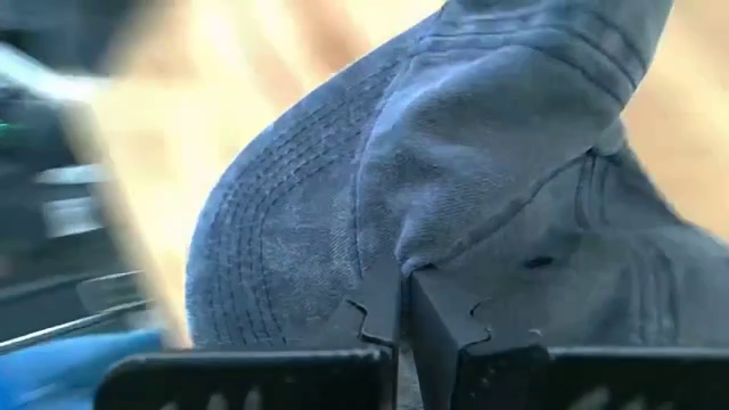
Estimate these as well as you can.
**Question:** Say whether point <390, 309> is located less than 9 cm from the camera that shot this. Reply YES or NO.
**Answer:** YES.

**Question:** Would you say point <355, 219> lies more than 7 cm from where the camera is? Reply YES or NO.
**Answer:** YES.

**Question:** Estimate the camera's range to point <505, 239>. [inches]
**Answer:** 4.8 in.

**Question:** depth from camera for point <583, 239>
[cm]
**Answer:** 15.0 cm.

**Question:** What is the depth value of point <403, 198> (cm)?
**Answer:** 11.7 cm.

